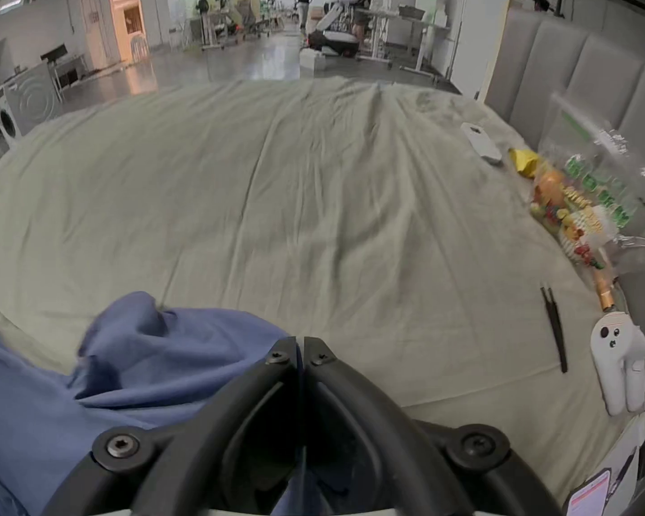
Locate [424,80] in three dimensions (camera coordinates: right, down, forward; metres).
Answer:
(1.252, -2.017, 2.348)

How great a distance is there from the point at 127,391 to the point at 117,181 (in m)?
0.328

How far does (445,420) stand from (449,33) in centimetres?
367.8

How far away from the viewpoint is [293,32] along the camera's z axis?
4079mm

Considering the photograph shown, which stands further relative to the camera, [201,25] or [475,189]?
[201,25]

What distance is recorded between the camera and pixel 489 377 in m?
0.187

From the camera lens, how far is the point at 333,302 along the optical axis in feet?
0.739

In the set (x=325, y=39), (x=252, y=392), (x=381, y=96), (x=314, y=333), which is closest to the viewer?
(x=252, y=392)

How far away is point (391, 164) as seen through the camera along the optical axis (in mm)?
354

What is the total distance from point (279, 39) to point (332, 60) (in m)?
2.213

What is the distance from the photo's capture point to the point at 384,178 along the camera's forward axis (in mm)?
333

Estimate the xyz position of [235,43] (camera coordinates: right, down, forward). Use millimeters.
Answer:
(-1648, -4201, 3600)

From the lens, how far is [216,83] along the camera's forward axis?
0.578m

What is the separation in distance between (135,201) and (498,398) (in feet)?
1.551

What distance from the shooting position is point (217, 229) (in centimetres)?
26.3

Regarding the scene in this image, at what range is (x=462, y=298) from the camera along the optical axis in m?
0.234

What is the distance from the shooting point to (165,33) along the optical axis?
3.508 m

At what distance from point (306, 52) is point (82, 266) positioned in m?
2.985

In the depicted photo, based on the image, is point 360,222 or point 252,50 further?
point 252,50

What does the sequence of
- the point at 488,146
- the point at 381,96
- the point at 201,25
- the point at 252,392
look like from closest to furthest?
1. the point at 252,392
2. the point at 488,146
3. the point at 381,96
4. the point at 201,25

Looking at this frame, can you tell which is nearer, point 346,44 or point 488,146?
point 488,146

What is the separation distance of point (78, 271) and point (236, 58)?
3.974 metres

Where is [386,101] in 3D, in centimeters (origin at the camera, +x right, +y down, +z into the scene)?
(15.9, -36.6, 51.9)
